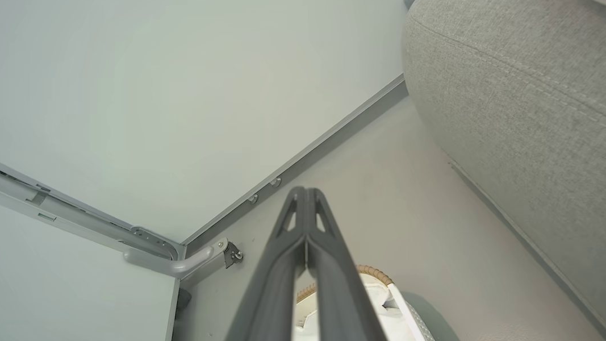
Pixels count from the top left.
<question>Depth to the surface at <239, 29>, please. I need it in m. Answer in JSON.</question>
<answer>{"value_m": 0.578}</answer>
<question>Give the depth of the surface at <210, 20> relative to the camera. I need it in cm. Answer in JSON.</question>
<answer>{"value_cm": 55.4}</answer>
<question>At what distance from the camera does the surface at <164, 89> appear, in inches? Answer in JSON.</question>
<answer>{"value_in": 24.5}</answer>
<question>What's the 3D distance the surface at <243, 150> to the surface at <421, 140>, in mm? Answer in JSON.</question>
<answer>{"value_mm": 457}</answer>
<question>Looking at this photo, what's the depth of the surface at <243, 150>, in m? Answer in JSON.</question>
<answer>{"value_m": 0.769}</answer>
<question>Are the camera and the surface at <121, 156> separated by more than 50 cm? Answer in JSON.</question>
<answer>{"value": true}</answer>
